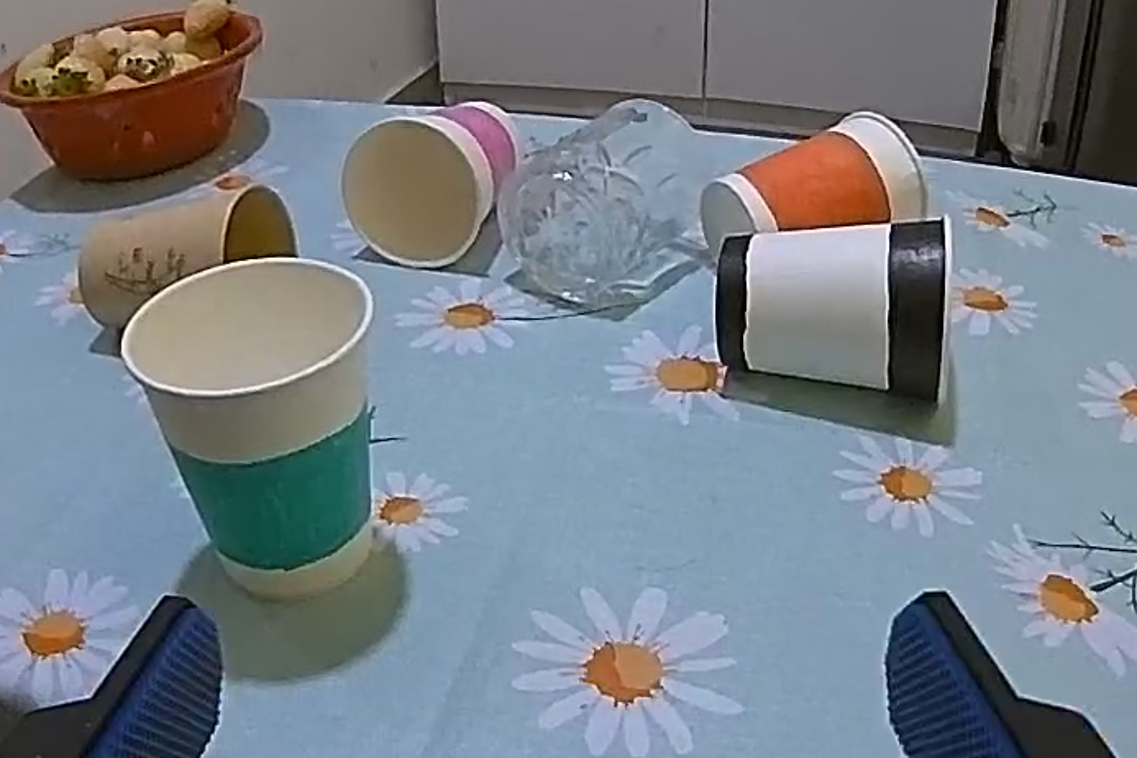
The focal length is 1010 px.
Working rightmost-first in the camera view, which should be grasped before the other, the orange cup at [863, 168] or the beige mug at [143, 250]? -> The orange cup
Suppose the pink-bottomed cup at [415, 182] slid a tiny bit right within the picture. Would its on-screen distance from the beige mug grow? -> Yes
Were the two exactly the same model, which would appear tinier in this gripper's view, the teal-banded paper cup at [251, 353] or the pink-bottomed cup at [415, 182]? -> The pink-bottomed cup
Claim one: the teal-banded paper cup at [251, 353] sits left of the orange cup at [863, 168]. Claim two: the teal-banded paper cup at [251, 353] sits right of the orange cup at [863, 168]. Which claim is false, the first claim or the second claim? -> The second claim
